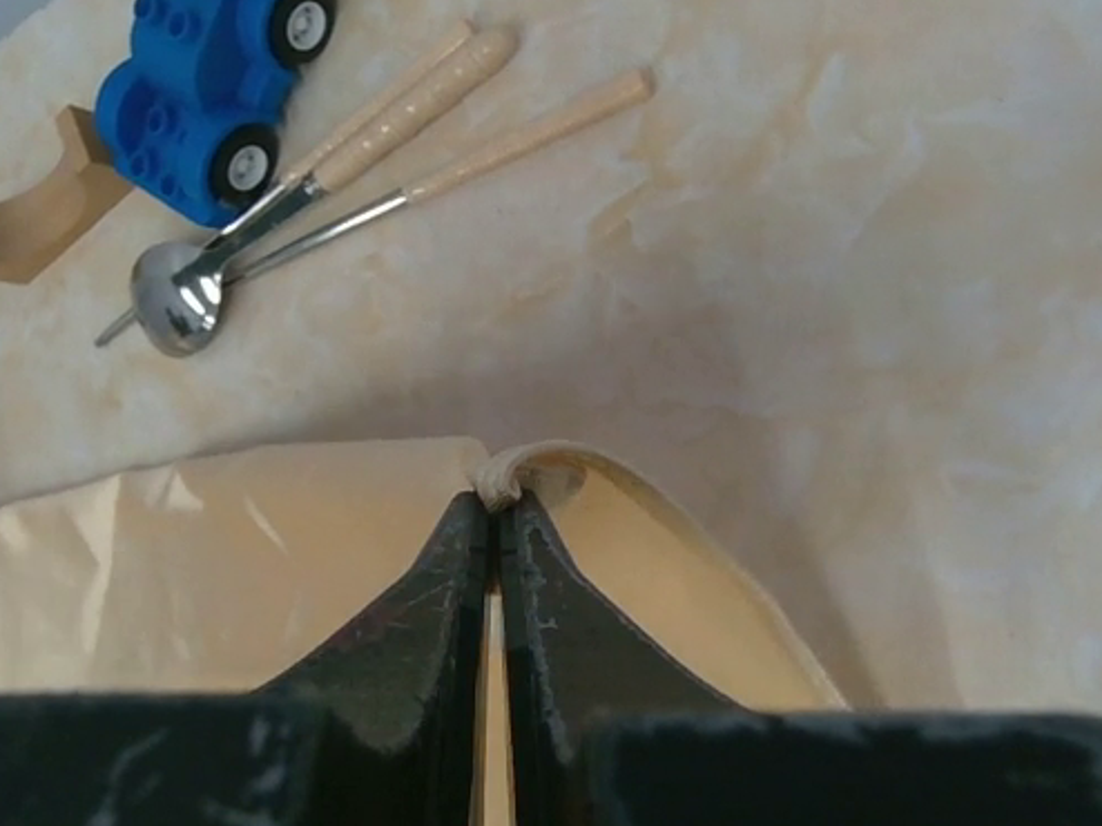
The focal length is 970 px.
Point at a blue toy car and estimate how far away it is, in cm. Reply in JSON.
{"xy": [230, 16], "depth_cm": 28.8}
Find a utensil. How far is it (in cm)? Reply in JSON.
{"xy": [625, 92], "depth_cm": 26.2}
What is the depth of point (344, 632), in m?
0.09
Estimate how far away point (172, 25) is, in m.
0.29
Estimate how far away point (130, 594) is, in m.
0.33
